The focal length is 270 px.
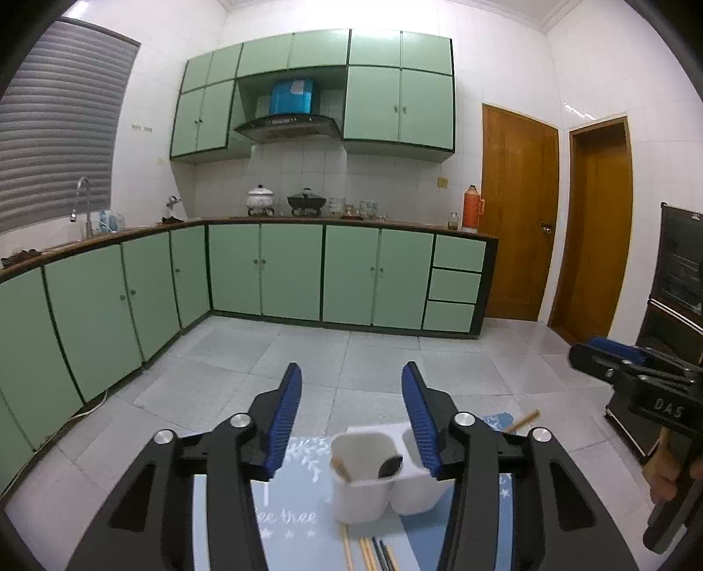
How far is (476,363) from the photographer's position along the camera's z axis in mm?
1585

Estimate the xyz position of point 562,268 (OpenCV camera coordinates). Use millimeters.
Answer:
(2031, -290, 1997)

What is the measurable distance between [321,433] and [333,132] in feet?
6.710

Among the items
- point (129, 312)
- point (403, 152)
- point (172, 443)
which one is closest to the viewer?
point (172, 443)

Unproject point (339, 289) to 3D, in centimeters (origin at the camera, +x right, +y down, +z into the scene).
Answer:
(-8.1, -6.5, 186.3)

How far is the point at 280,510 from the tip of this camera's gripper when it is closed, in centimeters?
29.0

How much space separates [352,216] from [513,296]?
5.720ft

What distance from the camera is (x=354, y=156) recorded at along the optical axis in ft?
6.695

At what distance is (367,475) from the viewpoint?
0.269 meters

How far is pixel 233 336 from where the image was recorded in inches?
68.34

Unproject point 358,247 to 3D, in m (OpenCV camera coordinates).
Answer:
(0.044, -0.339, 1.754)

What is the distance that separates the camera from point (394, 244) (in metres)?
1.722

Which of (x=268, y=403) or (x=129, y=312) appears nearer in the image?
(x=268, y=403)

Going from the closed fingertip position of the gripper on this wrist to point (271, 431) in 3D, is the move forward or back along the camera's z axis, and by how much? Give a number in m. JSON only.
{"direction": "back", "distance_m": 0.050}

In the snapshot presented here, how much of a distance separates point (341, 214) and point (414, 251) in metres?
0.568

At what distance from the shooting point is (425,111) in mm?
1483

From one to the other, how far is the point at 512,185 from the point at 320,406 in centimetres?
234.6

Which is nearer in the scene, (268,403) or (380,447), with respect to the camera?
(268,403)

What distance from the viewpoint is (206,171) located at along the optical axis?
7.095ft

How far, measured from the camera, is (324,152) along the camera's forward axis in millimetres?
2048

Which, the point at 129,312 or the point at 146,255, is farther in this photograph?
the point at 146,255

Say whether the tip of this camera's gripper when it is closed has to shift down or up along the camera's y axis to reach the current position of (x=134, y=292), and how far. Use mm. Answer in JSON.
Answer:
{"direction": "up", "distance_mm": 67}

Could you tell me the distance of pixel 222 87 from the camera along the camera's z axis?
1501mm

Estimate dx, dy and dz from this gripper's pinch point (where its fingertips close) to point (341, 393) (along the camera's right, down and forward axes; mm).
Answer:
(-51, 437, 1151)

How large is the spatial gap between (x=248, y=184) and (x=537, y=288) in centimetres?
296.7

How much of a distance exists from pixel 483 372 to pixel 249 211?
2.061 metres

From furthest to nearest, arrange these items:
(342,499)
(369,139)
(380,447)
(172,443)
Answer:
1. (369,139)
2. (380,447)
3. (342,499)
4. (172,443)
